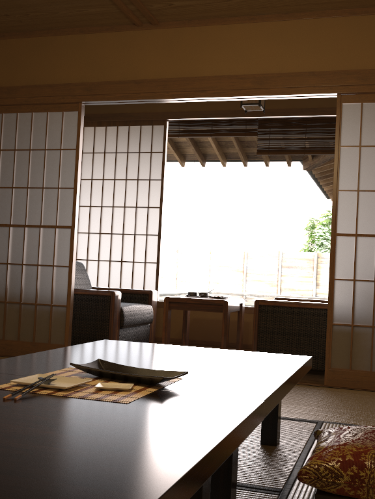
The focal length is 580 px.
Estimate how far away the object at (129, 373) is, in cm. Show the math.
Opposite edges: (71, 364), (175, 378)
Physical span ~ 32.0 cm
Apparent span = sqrt((175 - 71)**2 + (378 - 364)**2) = 105 px
Depth = focal length * physical span / apparent span = 580 * 32.0 / 105 = 176.8 cm
